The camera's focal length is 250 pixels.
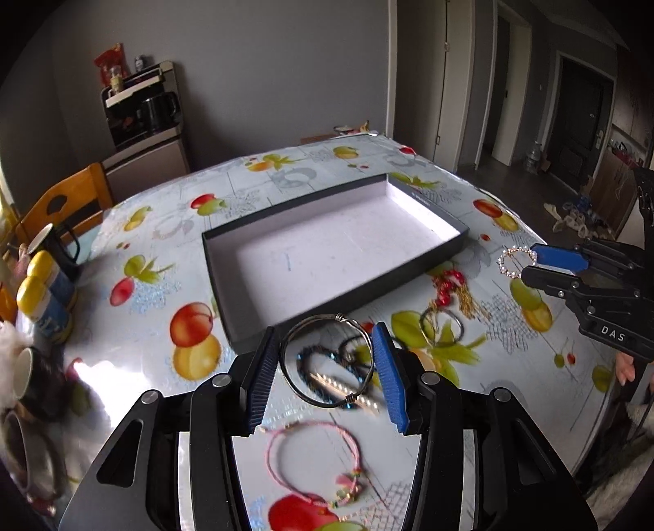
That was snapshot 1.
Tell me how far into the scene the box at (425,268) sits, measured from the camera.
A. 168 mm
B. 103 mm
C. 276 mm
C
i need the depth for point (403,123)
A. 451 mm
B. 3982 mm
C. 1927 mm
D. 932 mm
C
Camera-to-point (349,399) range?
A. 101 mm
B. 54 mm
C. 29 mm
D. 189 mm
D
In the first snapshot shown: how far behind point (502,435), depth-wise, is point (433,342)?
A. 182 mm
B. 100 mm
A
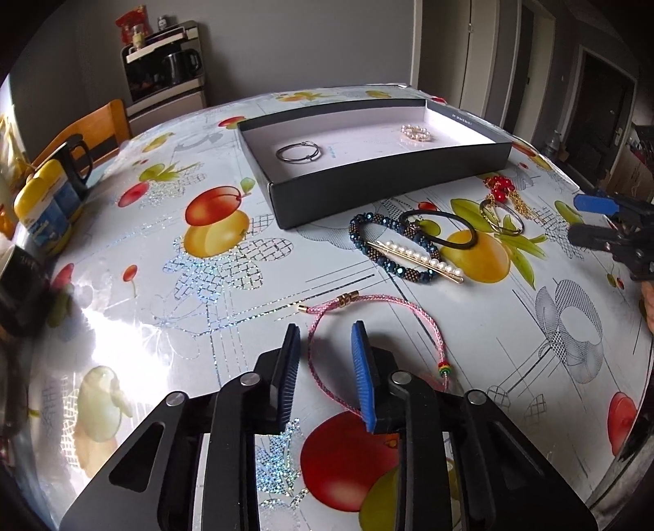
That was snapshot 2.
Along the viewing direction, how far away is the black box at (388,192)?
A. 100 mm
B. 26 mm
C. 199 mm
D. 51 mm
C
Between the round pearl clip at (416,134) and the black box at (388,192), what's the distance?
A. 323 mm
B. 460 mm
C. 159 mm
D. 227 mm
C
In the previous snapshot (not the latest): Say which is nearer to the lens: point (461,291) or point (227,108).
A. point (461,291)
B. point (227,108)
A
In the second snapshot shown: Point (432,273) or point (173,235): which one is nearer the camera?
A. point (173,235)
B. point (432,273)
B
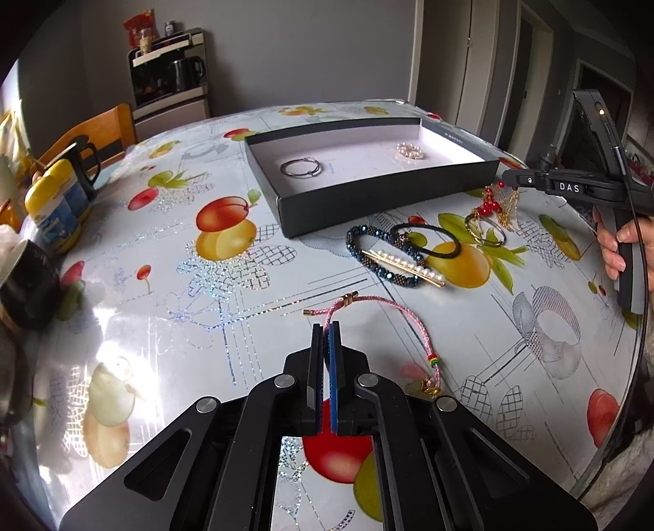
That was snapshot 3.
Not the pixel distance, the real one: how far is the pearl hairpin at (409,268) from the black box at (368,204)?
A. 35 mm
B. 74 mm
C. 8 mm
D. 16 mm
B
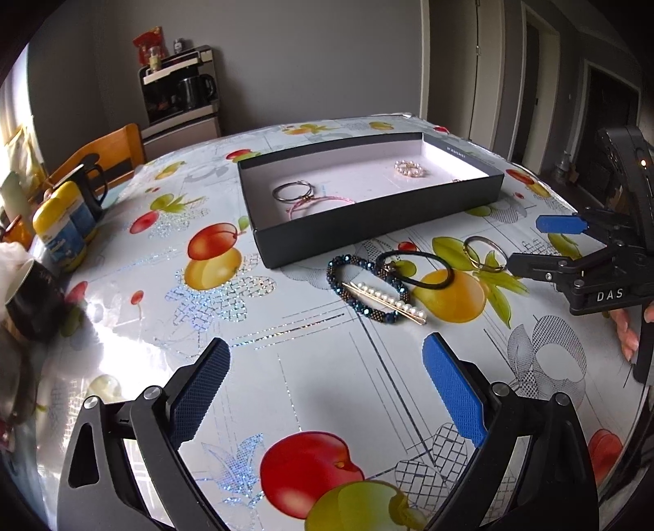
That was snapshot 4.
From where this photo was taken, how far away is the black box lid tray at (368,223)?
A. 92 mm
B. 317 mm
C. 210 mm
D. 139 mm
C
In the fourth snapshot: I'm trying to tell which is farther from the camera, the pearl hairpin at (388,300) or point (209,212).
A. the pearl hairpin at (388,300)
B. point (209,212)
B
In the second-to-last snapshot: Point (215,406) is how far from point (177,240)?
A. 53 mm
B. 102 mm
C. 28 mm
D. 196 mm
D
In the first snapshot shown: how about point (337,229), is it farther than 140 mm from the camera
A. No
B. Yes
B
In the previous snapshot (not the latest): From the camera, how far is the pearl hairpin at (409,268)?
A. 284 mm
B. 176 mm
B
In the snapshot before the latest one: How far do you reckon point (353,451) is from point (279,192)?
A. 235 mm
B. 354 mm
A
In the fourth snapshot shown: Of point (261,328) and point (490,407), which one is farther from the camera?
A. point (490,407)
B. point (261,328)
B
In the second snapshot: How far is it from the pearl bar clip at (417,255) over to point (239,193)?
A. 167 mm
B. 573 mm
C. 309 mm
A
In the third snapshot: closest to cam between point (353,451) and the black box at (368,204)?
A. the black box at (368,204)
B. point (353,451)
B
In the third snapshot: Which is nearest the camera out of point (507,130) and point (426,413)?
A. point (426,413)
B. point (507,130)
A
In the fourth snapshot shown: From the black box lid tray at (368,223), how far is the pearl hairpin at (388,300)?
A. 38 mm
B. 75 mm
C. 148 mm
B
